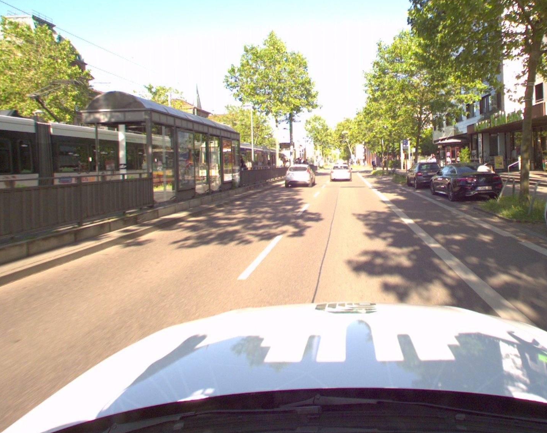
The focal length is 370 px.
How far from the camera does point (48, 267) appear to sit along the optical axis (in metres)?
6.36

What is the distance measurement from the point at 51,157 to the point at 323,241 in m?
13.9

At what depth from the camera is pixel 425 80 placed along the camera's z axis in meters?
21.1

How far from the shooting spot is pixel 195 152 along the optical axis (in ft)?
43.0

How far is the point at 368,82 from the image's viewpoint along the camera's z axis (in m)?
24.3

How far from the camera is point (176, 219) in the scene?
1050cm

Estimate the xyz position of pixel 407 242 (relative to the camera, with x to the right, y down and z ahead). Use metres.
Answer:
(2.57, 0.50, 6.88)

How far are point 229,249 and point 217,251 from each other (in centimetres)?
21

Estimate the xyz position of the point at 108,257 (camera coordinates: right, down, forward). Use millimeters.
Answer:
(-2626, 609, 6916)

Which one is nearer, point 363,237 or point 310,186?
point 363,237

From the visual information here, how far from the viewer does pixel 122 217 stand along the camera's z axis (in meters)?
9.00

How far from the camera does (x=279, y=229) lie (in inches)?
349

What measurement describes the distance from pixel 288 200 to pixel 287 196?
88.0 inches

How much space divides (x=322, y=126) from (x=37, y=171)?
6386 centimetres

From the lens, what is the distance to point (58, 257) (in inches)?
259

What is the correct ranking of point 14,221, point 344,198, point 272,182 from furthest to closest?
1. point 272,182
2. point 344,198
3. point 14,221

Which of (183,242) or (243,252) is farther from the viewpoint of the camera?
(183,242)

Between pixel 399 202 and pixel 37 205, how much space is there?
35.7 feet

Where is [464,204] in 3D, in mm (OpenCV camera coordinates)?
(6620, -341, 11985)

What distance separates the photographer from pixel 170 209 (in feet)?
36.5

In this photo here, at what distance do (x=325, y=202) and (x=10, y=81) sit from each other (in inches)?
1269

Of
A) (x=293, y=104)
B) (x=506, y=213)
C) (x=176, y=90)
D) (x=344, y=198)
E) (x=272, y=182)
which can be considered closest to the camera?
(x=506, y=213)

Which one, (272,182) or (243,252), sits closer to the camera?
(243,252)
